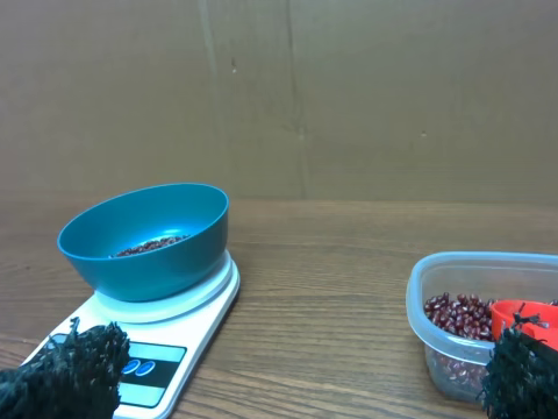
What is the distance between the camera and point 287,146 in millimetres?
627

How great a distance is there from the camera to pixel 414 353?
0.322m

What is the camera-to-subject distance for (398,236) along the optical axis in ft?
1.658

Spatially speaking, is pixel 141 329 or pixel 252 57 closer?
pixel 141 329

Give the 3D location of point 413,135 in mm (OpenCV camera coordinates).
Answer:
(203, -112, 554)

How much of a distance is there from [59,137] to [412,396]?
77.8cm

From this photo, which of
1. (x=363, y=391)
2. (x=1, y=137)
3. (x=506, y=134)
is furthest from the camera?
(x=1, y=137)

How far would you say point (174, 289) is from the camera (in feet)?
1.215

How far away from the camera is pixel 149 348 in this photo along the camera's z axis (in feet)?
1.124

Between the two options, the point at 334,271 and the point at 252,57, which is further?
the point at 252,57

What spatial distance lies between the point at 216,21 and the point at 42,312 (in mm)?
456

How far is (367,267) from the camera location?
450 mm

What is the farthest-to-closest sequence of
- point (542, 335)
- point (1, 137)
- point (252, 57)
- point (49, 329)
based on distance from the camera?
1. point (1, 137)
2. point (252, 57)
3. point (49, 329)
4. point (542, 335)

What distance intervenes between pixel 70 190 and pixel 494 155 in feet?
2.659

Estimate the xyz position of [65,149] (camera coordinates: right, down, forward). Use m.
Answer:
(-0.421, -0.119, 0.784)

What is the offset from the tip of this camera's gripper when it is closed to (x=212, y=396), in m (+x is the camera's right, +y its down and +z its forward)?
(-0.062, 0.118, 0.218)

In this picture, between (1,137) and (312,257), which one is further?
(1,137)

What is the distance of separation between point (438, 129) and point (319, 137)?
0.601 feet

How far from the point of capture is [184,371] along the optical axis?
0.316m

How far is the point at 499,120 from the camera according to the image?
19.96 inches

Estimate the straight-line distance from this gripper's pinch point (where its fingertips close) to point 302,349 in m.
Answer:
0.267

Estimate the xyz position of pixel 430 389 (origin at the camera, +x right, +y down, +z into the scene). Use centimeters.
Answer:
(12.0, 14.2, 28.7)

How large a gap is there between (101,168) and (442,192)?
2.100 ft

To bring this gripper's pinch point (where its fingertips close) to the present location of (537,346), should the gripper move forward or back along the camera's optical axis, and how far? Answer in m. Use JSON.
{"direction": "back", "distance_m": 0.018}

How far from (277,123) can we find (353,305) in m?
0.339

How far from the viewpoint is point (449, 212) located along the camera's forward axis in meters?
0.552

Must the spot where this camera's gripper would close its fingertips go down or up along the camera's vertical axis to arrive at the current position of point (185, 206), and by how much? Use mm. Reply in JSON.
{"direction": "up", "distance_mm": 38}
